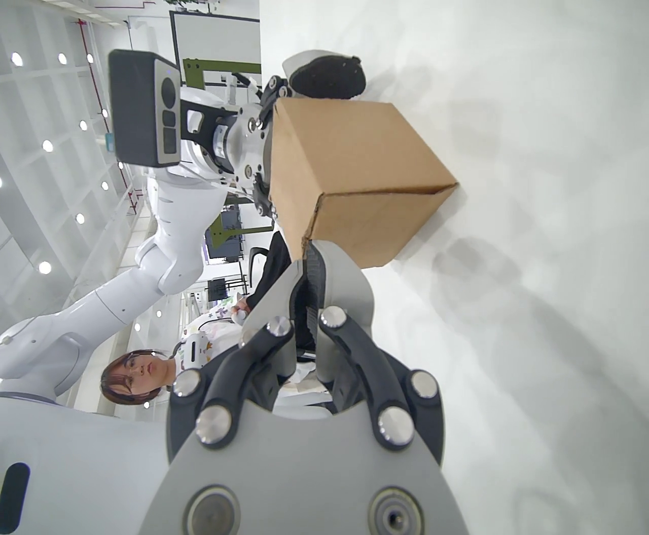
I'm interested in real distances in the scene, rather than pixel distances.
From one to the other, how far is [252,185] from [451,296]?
0.595ft

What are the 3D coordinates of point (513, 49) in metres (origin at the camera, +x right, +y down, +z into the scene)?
(0.078, -0.084, 0.090)

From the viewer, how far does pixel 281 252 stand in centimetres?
67.8

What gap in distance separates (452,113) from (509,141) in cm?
3.7

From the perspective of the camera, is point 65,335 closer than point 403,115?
No

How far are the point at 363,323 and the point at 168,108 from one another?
17.8 cm

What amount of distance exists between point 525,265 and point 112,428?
507 mm

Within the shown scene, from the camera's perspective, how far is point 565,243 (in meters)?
0.087

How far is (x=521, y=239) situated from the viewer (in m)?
0.102

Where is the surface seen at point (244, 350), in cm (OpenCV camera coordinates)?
(-2.5, 3.0, 7.5)

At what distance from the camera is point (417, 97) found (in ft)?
0.470

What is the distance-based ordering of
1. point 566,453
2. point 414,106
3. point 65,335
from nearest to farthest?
point 566,453, point 414,106, point 65,335

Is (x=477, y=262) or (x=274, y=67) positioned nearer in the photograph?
(x=477, y=262)

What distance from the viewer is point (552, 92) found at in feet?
0.267

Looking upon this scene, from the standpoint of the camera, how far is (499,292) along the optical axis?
0.116 meters

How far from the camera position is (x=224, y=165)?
0.805 feet

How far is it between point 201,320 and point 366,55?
1.004 meters

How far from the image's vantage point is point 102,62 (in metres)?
3.889

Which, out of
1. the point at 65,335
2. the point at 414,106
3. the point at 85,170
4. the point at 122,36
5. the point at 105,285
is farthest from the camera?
the point at 85,170

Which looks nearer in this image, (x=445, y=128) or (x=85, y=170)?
(x=445, y=128)

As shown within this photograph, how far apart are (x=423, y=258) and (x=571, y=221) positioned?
0.084 meters

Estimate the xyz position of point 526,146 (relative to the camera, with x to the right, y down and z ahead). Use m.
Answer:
(0.084, -0.044, 0.094)

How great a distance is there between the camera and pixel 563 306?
90 millimetres
